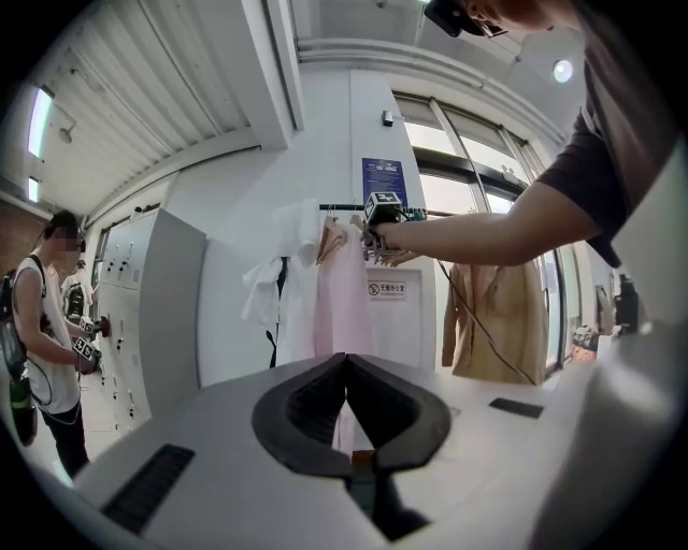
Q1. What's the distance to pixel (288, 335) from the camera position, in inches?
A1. 20.0 in

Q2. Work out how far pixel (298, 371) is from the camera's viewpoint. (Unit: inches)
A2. 3.1 in

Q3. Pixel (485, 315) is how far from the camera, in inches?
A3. 22.6 in

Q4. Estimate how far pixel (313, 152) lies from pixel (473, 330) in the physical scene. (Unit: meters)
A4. 1.591 m

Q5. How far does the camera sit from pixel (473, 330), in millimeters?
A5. 608 mm

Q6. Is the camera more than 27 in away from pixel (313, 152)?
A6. Yes

